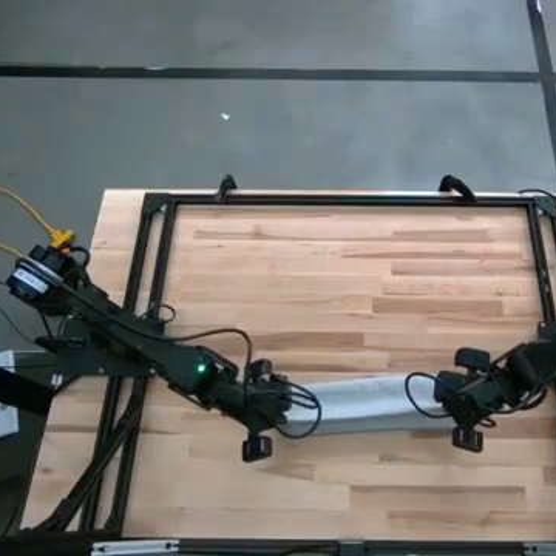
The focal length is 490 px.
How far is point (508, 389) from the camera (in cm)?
76.5
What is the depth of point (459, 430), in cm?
85.7
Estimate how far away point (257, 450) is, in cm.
81.4
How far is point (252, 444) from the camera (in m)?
0.826
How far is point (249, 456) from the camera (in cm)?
81.7
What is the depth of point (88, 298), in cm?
66.4
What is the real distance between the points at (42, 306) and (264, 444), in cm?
39.7
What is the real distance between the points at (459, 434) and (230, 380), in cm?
40.2
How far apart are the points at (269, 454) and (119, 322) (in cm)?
32.7
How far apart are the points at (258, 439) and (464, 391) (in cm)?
34.7
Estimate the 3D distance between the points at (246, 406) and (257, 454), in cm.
12.6
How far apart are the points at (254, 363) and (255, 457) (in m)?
0.176
